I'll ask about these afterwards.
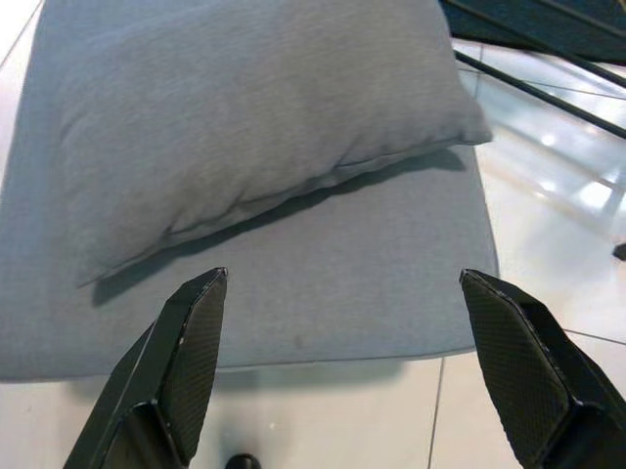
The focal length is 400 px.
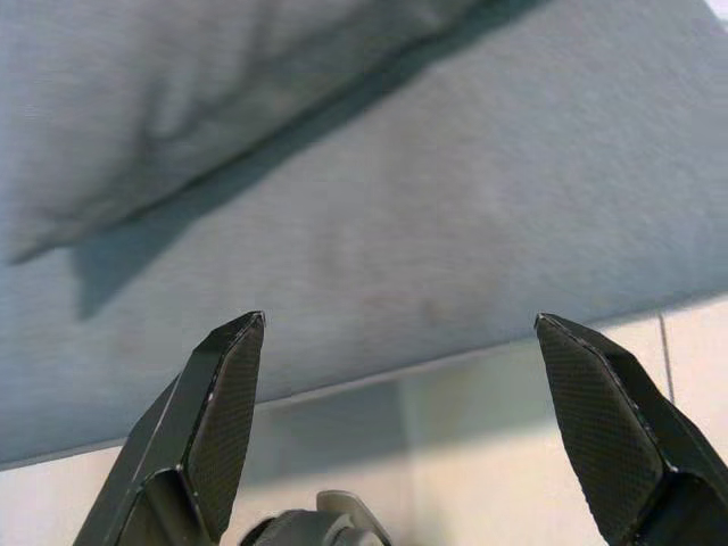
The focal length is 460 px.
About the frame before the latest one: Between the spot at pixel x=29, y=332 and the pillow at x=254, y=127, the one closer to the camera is the pillow at x=254, y=127.
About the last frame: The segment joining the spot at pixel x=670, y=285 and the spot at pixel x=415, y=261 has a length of 12.8cm.
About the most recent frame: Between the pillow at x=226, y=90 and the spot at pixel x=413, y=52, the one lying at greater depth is the spot at pixel x=413, y=52.
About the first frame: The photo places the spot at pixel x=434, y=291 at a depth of 39.3cm.
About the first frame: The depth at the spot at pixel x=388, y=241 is 40.5cm.
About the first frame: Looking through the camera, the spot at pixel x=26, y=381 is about 37.3cm away.
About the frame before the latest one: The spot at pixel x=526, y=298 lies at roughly 9.0cm from the camera.
